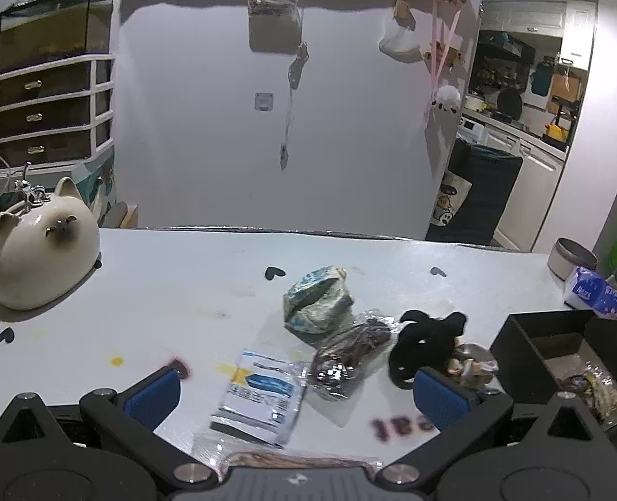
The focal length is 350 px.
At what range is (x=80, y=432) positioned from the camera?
0.236ft

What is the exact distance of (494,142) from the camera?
234.0 centimetres

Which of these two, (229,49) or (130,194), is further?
(130,194)

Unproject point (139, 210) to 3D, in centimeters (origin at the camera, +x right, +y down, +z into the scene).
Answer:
(-58.0, -15.0, 112.2)

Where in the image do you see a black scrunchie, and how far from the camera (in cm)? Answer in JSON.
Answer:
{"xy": [428, 343], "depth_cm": 33.2}

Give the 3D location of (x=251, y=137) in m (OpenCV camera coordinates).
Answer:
(-0.178, -0.361, 1.071)

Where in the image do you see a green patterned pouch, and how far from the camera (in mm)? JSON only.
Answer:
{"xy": [317, 305], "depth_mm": 369}

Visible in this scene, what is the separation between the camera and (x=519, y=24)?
1.920 m

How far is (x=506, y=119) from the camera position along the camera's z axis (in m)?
2.434

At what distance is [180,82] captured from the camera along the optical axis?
3.075 feet

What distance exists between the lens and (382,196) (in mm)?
1247

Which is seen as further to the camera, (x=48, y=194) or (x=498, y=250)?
(x=498, y=250)

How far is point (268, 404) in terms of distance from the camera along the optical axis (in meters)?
0.283

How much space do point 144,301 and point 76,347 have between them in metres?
0.104

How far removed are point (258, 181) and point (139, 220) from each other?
43.8 centimetres

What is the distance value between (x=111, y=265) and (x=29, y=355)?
18.1cm

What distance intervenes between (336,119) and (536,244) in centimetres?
164.2

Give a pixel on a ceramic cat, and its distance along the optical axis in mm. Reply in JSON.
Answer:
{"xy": [40, 258], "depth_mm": 316}

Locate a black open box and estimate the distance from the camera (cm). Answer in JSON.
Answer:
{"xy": [582, 364], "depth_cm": 38.2}

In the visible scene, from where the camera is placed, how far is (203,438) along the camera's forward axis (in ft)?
0.823

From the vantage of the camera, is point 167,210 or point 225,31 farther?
point 167,210
